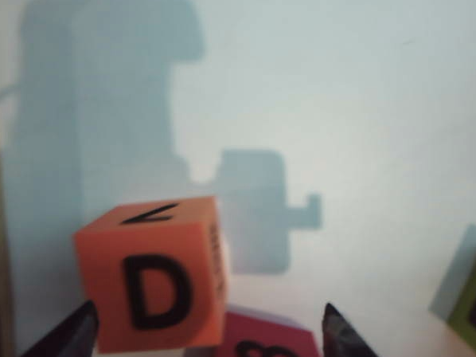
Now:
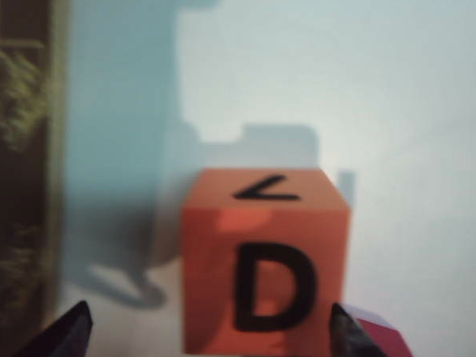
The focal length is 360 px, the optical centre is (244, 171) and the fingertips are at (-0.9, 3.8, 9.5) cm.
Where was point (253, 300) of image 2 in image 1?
[144, 303]
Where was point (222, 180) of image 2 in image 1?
[124, 212]
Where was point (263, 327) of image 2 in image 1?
[157, 325]
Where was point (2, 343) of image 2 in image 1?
out of view
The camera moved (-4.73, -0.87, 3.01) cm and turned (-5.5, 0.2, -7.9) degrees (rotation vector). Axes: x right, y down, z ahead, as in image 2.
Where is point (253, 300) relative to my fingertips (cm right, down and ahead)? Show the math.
In image 1: (144, 303)
Lens distortion: small
Without the rotation = (144, 303) rotated by (5.5, -0.2, 7.9) degrees = (131, 251)
Parallax in x = 131 - 253 = -122 px
Pixels from centre = 131 - 244 = -113 px
Depth = (focal length · move right - pixels from centre · move ahead) / parallax = (360 · (-4.73) - (-113) · 3.01) / (-122) = (-1702.8 - (-340.13)) / (-122) = -1362.67 / (-122) = 11.2 cm
Right of the camera = (x - centre x) · depth / focal length = (253 - 244) · 11.2 / 360 = 0.3 cm
Down from the camera = (y - centre y) · depth / focal length = (300 - 171) · 11.2 / 360 = 4.0 cm
From the fingertips = (right, down, depth) - fingertips = (0.3, 4.0, 11.2) - (-0.9, 3.8, 9.5) = (1.2, 0.2, 1.7) cm
Between the fingers? maybe
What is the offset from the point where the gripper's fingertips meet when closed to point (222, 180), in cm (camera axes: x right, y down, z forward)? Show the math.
In image 1: (124, 212)
Lens distortion: small
Without the rotation = (124, 212) rotated by (5.5, -0.2, 7.9) degrees = (121, 161)
Parallax in x = 121 - 222 = -101 px
Pixels from centre = 121 - 244 = -123 px
Depth = (focal length · move right - pixels from centre · move ahead) / parallax = (360 · (-4.73) - (-123) · 3.01) / (-101) = (-1702.8 - (-370.23)) / (-101) = -1332.57 / (-101) = 13.2 cm
Right of the camera = (x - centre x) · depth / focal length = (222 - 244) · 13.2 / 360 = -0.8 cm
Down from the camera = (y - centre y) · depth / focal length = (180 - 171) · 13.2 / 360 = 0.3 cm
From the fingertips = (right, down, depth) - fingertips = (-0.8, 0.3, 13.2) - (-0.9, 3.8, 9.5) = (0.1, -3.5, 3.7) cm
Between the fingers? no
